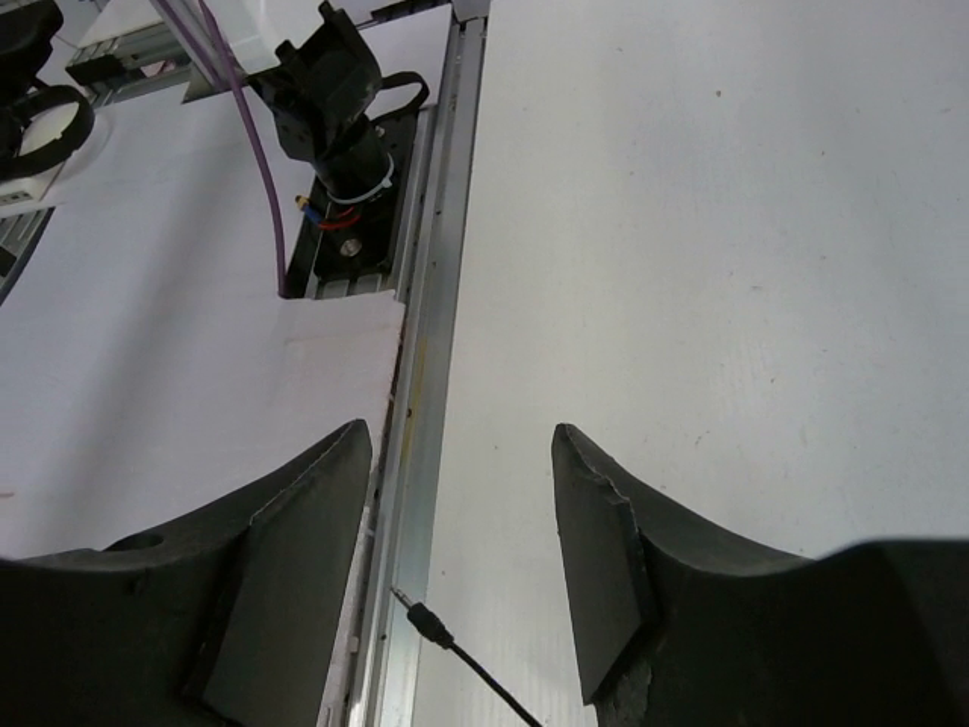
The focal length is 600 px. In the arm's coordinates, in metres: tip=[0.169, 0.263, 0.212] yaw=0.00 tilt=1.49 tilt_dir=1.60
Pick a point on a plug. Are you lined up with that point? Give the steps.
Plug: at (429, 623)
Going straight down, the gripper lands at: (574, 612)
Error right in the picture ≈ -0.080 m
Error up in the picture ≈ -0.001 m
Picture right, in the arm's axes = (cos(yaw), sin(yaw)) = (cos(0.00), sin(0.00)) = (1.000, 0.000)
Picture up, in the arm's axes = (-sin(yaw), cos(yaw)) = (0.000, 1.000)
Move = error right * picture right + error up * picture up = -0.080 * (1.000, 0.000) + (-0.001) * (0.000, 1.000) = (-0.080, -0.001) m
Goal = tip + move = (0.169, 0.263) + (-0.080, -0.001) = (0.089, 0.262) m
Distance to move = sqrt((-0.080)^2 + (-0.001)^2) = 0.080 m
Lined up (within 0.02 m)? 0.080 >= 0.02, so no
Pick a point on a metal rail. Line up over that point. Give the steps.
Metal rail: at (432, 305)
Going straight down, the gripper lands at: (574, 612)
Error right in the picture ≈ -0.092 m
Error up in the picture ≈ 0.229 m
Picture right, in the arm's axes = (cos(yaw), sin(yaw)) = (cos(0.00), sin(0.00)) = (1.000, 0.000)
Picture up, in the arm's axes = (-sin(yaw), cos(yaw)) = (0.000, 1.000)
Move = error right * picture right + error up * picture up = -0.092 * (1.000, 0.000) + 0.229 * (0.000, 1.000) = (-0.092, 0.229) m
Goal = tip + move = (0.169, 0.263) + (-0.092, 0.229) = (0.077, 0.492) m
Distance to move = sqrt((-0.092)^2 + 0.229^2) = 0.247 m
Lined up before moving (within 0.02 m)? 0.247 >= 0.02, so no
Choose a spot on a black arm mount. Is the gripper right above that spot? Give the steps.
Black arm mount: at (333, 106)
Going straight down, the gripper lands at: (574, 612)
Error right in the picture ≈ -0.134 m
Error up in the picture ≈ 0.331 m
Picture right, in the arm's axes = (cos(yaw), sin(yaw)) = (cos(0.00), sin(0.00)) = (1.000, 0.000)
Picture up, in the arm's axes = (-sin(yaw), cos(yaw)) = (0.000, 1.000)
Move = error right * picture right + error up * picture up = -0.134 * (1.000, 0.000) + 0.331 * (0.000, 1.000) = (-0.134, 0.331) m
Goal = tip + move = (0.169, 0.263) + (-0.134, 0.331) = (0.035, 0.594) m
Distance to move = sqrt((-0.134)^2 + 0.331^2) = 0.357 m
Lined up (within 0.02 m)? 0.357 >= 0.02, so no
